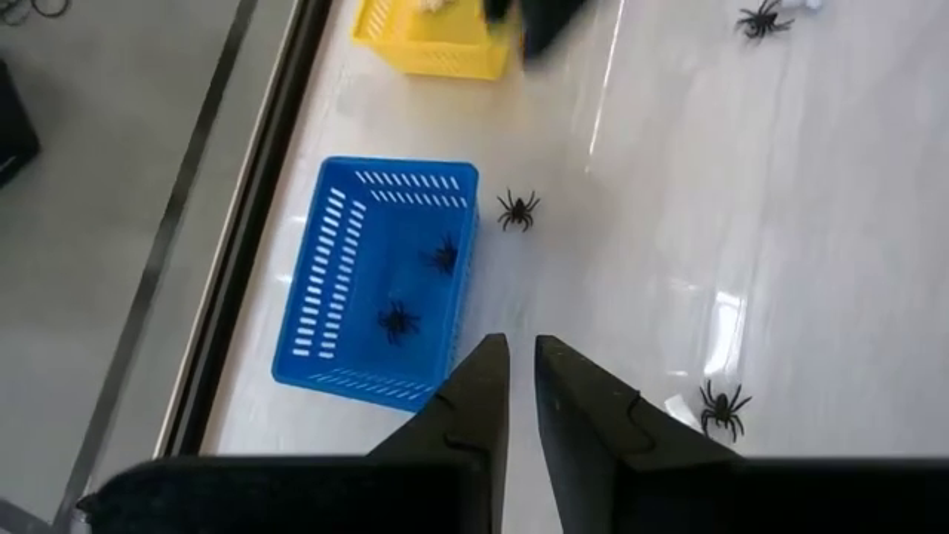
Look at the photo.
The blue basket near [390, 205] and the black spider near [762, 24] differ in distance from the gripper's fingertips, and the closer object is the blue basket.
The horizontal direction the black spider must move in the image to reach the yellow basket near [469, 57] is left.
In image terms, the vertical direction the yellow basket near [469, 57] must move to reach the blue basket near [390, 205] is down.
